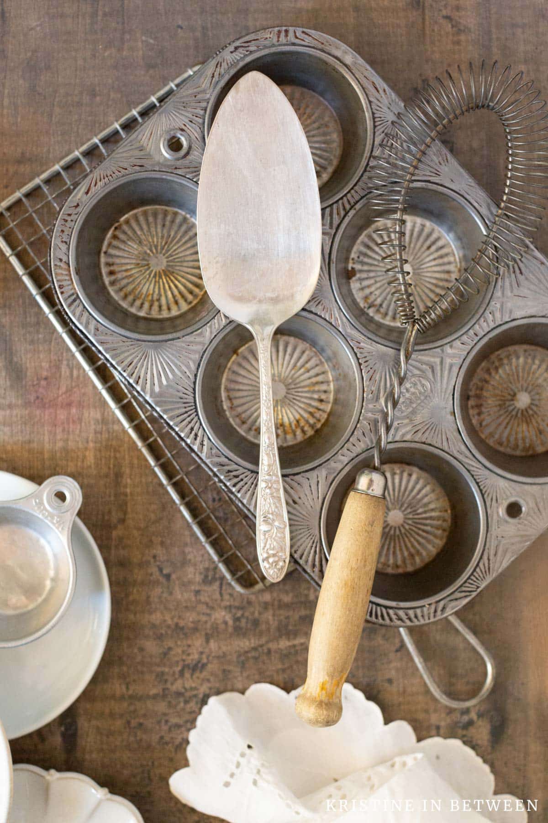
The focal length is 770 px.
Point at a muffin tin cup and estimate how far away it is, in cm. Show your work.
Position in the image: (444, 559)
Opposite edges: (416, 443), (424, 621)
Apparent span = √((424 − 416)² + (621 − 443)²) = 178 px
Real span ≈ 7.7 cm
Depth = focal length × real span ÷ apparent span = 770 × 7.7 ÷ 178 = 33.3 cm
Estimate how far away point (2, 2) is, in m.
0.356
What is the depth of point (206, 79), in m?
0.321
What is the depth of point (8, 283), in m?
0.355
